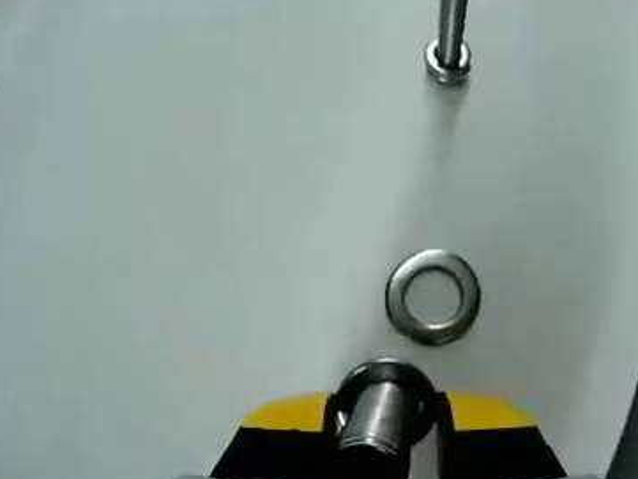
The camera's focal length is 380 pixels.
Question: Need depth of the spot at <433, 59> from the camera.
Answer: About 0.140 m.

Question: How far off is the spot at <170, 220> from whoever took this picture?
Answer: About 0.177 m.

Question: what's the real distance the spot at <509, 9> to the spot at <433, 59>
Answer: About 0.062 m.

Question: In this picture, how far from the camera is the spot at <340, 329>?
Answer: About 0.149 m.

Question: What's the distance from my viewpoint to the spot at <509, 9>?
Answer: About 0.145 m.

